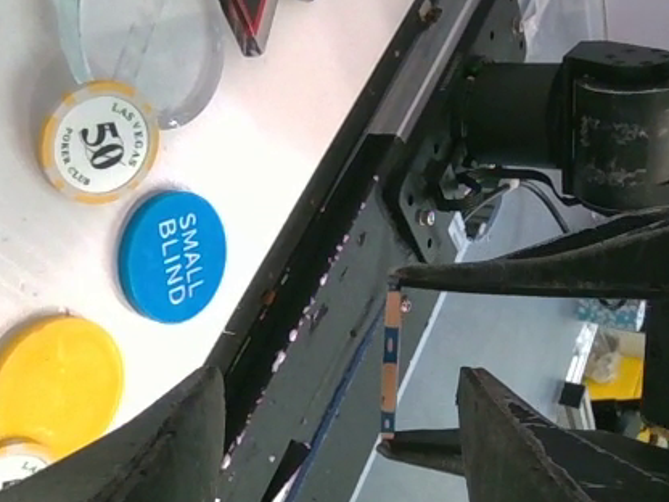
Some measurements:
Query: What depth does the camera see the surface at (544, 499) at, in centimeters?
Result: About 8.0 cm.
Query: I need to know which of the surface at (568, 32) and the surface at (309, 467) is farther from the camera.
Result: The surface at (568, 32).
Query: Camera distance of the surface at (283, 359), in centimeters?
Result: About 33.1 cm.
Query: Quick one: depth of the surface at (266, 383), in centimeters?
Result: About 32.2 cm.
